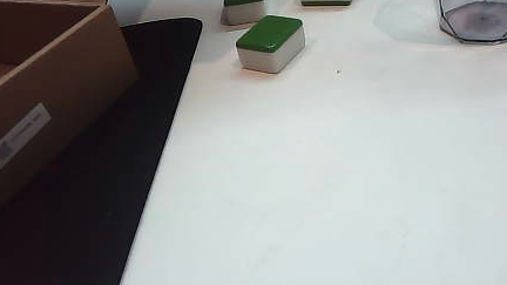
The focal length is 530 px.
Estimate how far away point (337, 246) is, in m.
0.25
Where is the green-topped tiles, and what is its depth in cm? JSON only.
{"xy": [270, 42], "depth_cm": 37.3}
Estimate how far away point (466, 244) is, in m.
0.24
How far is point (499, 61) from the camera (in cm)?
35.2
